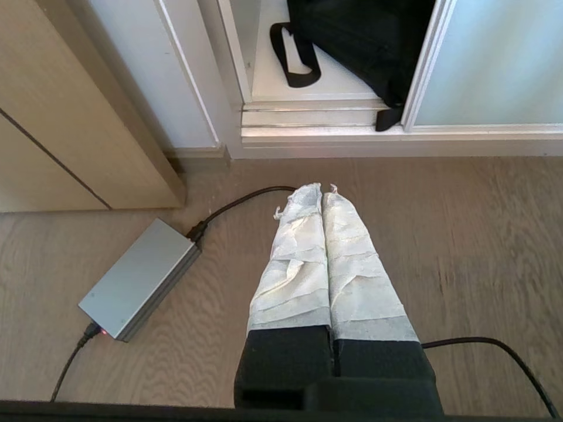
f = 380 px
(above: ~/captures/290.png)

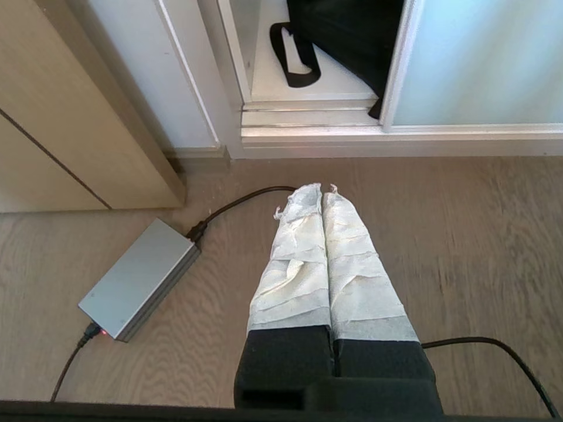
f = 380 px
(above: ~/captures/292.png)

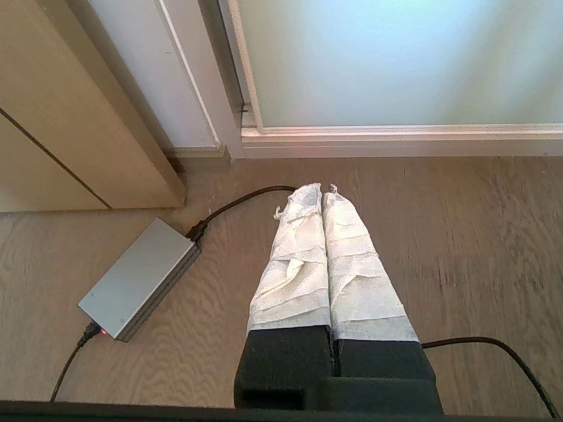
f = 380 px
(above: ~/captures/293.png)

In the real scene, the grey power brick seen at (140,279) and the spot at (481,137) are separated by 73.6 cm, point to point.
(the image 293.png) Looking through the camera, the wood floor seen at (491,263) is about 72.8 cm away.
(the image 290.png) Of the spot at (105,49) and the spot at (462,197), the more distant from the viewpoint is the spot at (462,197).
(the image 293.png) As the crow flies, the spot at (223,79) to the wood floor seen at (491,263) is 60.6 cm.
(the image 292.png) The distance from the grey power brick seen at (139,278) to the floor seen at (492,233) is 69.2 cm.
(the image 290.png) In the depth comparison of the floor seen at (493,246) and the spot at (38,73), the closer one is the spot at (38,73).
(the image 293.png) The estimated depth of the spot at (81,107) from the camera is 51.6 cm.
